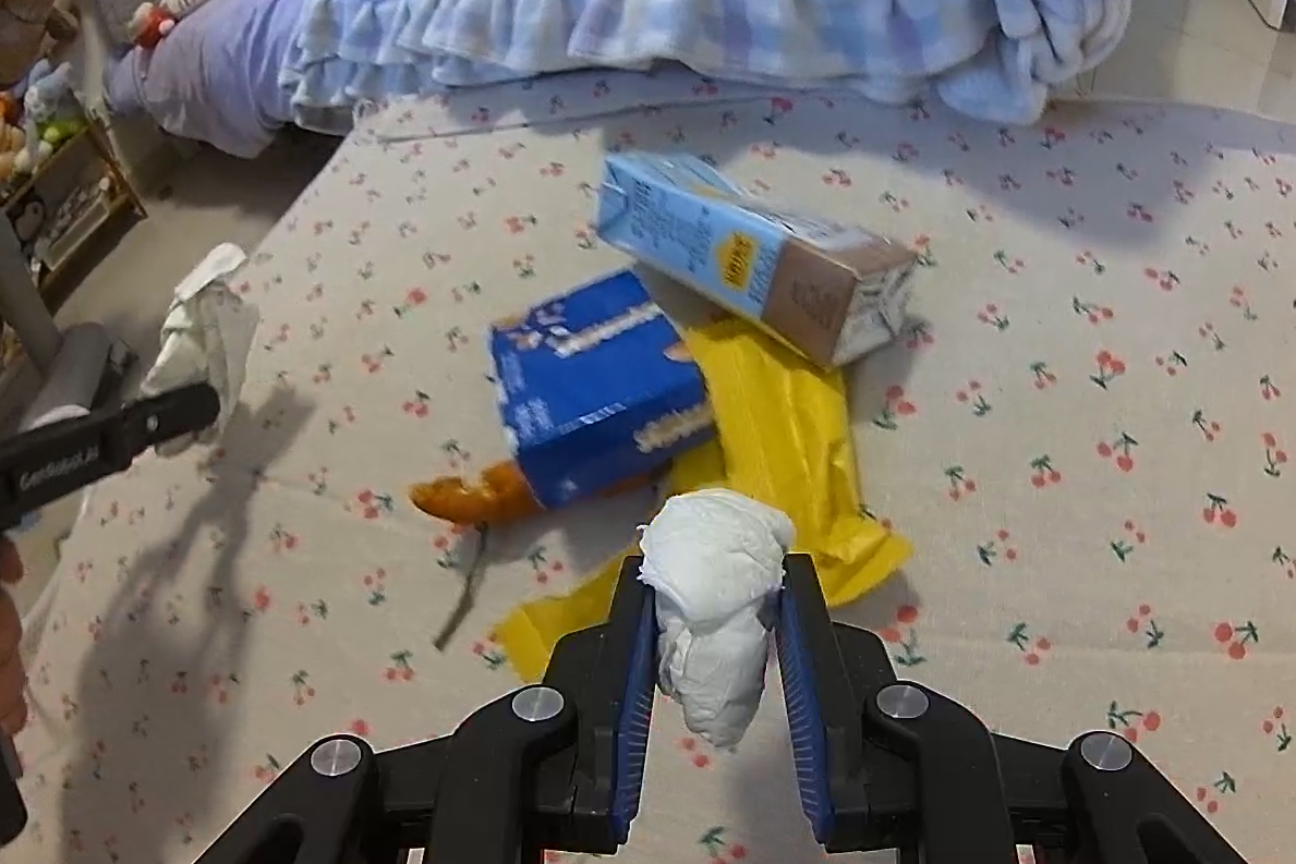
Compared with 13 cm, is the blue box seen at (594,390) narrower? -> yes
Is the white tissue wad a place that the yellow wrapper reaches by moving closer to the camera or farther from the camera? -> closer
Does the white tissue wad lie closer to the camera than the light blue carton seen at (747,262), or farther from it? -> closer
in terms of distance from the camera, is the white tissue wad farther or closer than the blue box seen at (594,390)? -> closer
Starting at the white tissue wad in the picture, would you move down or up to reach the yellow wrapper? -> up
